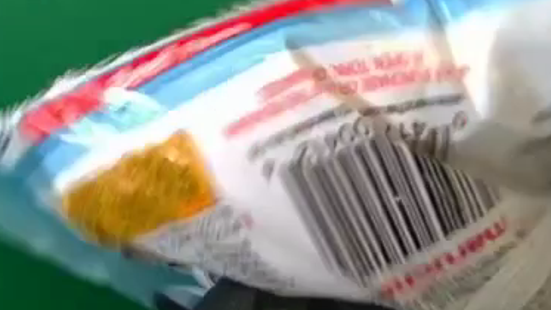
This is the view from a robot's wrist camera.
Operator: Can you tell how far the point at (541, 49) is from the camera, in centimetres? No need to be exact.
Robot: 9 centimetres.
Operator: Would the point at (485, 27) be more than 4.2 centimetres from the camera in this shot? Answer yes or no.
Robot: Yes.
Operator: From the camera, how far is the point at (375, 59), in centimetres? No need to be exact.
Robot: 9 centimetres.
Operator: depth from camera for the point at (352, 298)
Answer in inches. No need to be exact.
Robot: 3 inches.
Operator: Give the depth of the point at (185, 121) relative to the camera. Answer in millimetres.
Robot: 83 millimetres.
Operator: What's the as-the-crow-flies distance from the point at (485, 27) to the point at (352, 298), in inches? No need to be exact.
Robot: 2 inches.
